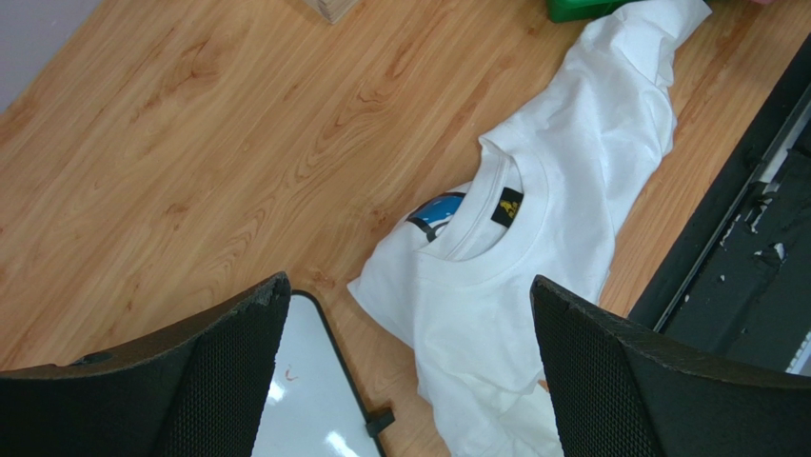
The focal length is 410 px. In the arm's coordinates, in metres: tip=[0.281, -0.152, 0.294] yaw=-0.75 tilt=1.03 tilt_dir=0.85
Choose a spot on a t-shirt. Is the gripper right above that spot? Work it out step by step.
T-shirt: at (527, 223)
Spot straight below the gripper: (422, 289)
Error right in the image ≈ 0.099 m
Error up in the image ≈ 0.065 m
Image right, in the arm's axes = (cos(yaw), sin(yaw)) = (cos(-0.75), sin(-0.75)) = (0.732, -0.682)
Image up, in the arm's axes = (-sin(yaw), cos(yaw)) = (0.682, 0.732)
Move = error right · image right + error up · image up = 0.099 · (0.732, -0.682) + 0.065 · (0.682, 0.732) = (0.117, -0.020) m
Goal = tip + move = (0.281, -0.152) + (0.117, -0.020) = (0.398, -0.172) m
Distance to move = √(0.117² + (-0.020)²) = 0.119 m
Lined up (within 0.02 m)? 0.119 ≥ 0.02, so no
